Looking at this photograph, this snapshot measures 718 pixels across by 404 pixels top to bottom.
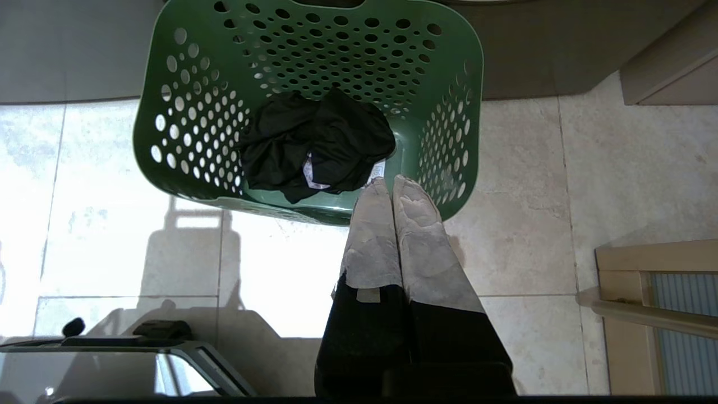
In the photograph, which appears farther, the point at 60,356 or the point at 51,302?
the point at 51,302

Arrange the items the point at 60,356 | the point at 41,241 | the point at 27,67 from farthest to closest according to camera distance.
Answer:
the point at 41,241
the point at 27,67
the point at 60,356

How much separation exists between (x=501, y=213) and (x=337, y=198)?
315 mm

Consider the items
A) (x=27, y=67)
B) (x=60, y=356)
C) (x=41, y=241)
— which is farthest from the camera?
(x=41, y=241)

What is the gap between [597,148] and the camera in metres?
0.72

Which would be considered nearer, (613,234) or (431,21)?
(431,21)

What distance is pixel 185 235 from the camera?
0.68m

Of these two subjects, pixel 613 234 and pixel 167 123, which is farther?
pixel 613 234

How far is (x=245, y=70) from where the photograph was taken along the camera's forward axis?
22.82 inches

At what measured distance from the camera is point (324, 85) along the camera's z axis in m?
0.62

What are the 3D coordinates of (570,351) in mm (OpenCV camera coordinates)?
(389, 275, 675)

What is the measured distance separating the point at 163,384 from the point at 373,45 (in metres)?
0.49

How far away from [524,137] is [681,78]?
0.26 metres

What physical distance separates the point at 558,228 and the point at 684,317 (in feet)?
0.96

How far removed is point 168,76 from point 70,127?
17.33 inches

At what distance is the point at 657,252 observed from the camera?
53.6 centimetres

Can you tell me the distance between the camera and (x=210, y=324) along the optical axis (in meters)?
0.66

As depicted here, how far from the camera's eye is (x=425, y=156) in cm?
63.0

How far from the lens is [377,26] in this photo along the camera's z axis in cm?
46.8

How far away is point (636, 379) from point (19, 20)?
1070 millimetres

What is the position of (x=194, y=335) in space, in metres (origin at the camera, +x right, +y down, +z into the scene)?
(-0.298, 0.237, 0.652)

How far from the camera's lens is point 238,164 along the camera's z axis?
632 mm

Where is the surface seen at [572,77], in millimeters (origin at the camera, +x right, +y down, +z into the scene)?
(374, -224, 645)
